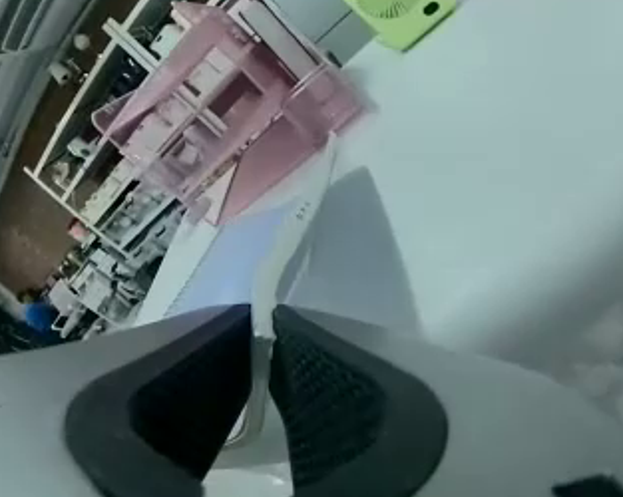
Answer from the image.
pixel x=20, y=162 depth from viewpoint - 283.2 cm
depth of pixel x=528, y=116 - 18.5 cm
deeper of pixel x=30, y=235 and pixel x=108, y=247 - pixel x=30, y=235
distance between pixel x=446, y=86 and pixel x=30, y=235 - 580.6 cm
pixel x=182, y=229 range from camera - 67.4 cm
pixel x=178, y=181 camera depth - 44.0 cm
